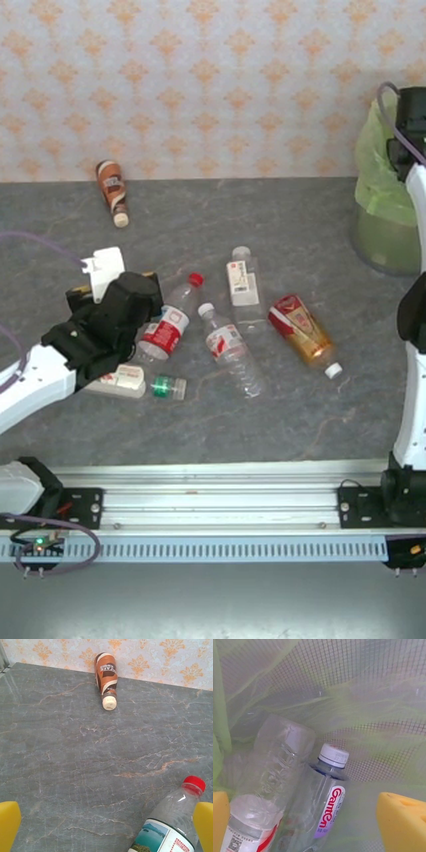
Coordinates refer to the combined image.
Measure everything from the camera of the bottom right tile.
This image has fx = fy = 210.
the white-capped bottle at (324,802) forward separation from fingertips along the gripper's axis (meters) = 0.099
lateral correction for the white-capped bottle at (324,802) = right
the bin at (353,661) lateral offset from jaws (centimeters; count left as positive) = -3.9
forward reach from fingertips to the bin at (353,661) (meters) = 0.095
